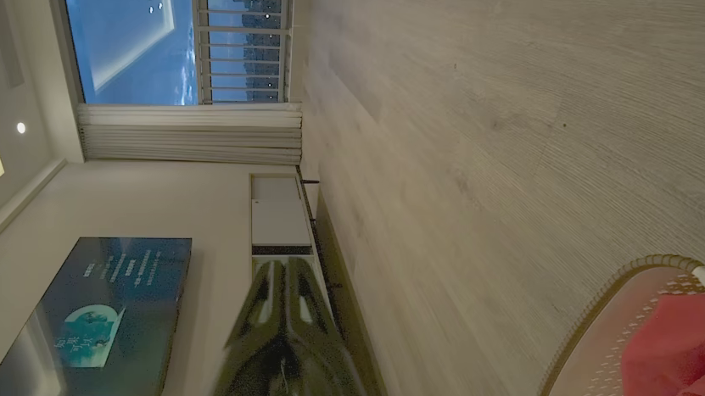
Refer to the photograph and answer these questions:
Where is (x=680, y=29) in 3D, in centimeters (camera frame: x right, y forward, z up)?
(38.4, 56.1, 20.0)

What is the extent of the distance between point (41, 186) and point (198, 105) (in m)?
1.558

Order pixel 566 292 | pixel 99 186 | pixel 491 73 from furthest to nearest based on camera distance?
pixel 99 186 → pixel 491 73 → pixel 566 292

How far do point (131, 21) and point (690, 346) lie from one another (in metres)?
4.560

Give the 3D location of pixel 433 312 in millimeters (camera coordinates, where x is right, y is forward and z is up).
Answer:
(224, 1242, -326)

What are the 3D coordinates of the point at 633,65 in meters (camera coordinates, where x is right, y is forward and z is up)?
(0.369, 0.627, 0.176)

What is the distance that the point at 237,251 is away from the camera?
2689 mm

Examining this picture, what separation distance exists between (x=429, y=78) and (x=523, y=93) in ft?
1.490

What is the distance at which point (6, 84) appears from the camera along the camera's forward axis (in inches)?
124.68

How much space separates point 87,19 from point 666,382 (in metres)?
4.748

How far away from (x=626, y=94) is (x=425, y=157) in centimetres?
67.0

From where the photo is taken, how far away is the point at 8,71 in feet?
10.507

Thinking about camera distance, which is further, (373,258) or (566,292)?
(373,258)

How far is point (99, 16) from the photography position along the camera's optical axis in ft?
12.293

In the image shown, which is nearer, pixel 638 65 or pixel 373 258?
pixel 638 65

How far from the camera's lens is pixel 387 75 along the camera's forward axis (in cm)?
165.1

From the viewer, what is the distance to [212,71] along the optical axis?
4023 millimetres

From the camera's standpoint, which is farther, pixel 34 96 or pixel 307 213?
pixel 34 96

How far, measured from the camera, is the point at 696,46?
0.544 metres

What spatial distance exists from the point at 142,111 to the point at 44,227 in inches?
59.02

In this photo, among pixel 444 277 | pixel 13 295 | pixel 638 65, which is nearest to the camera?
pixel 638 65

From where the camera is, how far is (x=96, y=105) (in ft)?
12.227

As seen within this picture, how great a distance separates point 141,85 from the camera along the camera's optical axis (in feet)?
13.030
